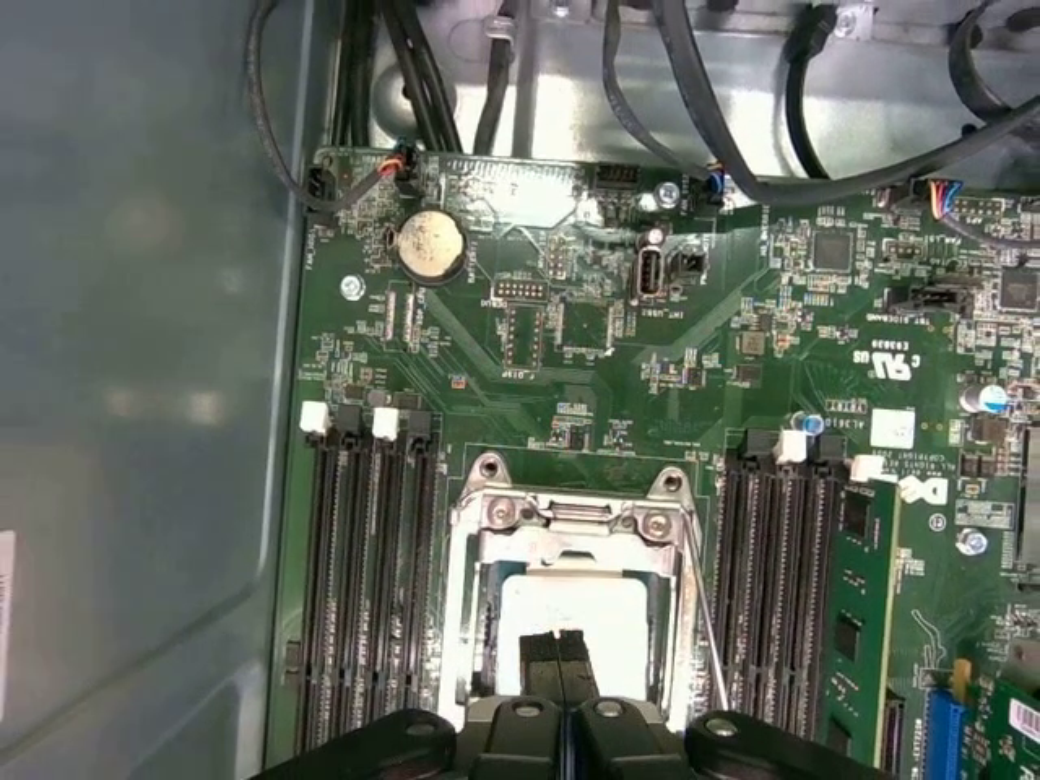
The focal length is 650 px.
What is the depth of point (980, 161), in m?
0.20
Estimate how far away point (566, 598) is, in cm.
18.8
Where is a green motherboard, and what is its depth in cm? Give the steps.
Position in the image: (626, 325)
Edge pixels: (287, 458), (1025, 473)
Size in the image = √((1025 - 287)² + (473 - 458)²) = 738 px
Actual size ≈ 22.6 cm
Depth = focal length × actual size / size in the image = 650 × 22.6 / 738 = 19.9 cm
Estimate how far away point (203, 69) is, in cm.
13.9
